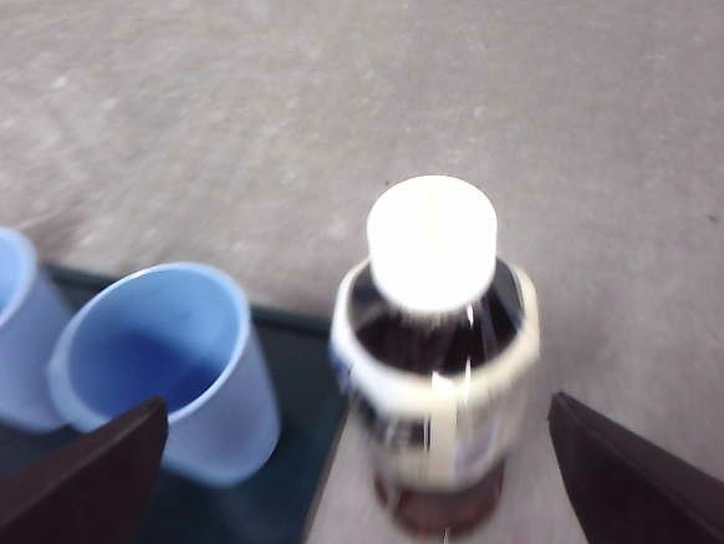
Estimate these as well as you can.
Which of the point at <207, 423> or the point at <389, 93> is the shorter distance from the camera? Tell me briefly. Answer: It looks like the point at <207, 423> is nearer.
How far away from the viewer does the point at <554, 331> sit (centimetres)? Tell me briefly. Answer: It's about 34.2cm away.
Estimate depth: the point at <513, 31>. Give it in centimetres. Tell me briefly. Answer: Roughly 53.0cm from the viewpoint.
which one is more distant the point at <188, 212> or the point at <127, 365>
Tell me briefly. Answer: That's the point at <188, 212>.
